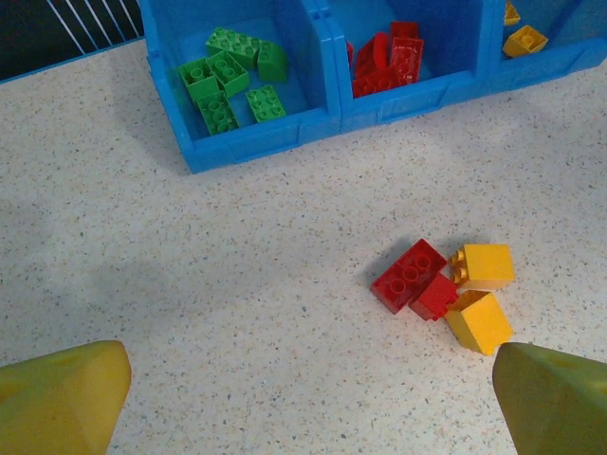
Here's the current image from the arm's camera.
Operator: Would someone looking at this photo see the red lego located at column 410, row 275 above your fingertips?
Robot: Yes.
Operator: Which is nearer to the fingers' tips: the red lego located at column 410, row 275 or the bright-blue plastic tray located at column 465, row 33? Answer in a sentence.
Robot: Between the red lego located at column 410, row 275 and the bright-blue plastic tray, the closer to the fingers is the red lego.
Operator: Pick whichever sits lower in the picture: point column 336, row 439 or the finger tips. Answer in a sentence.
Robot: In the picture, point column 336, row 439 appears lower than the finger tips.
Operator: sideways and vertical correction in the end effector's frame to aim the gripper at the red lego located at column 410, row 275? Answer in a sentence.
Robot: In the gripper's own frame, pointing the fingers straight at the red lego located at column 410, row 275 calls for a shift of 88mm to the right and 111mm down.
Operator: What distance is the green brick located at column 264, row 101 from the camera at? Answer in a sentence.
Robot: The estimated depth of the green brick located at column 264, row 101 from the camera is 395mm.
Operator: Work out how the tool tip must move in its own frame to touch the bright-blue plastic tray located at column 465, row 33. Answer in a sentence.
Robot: Measured from the fingertips in the gripper's frame, the bright-blue plastic tray located at column 465, row 33 lies 152mm to the right, 79mm up and 343mm forward.
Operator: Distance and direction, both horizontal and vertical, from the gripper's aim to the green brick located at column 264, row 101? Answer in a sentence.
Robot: Lining up the fingers on the green brick located at column 264, row 101 means moving them 50mm to the left and 13mm up.
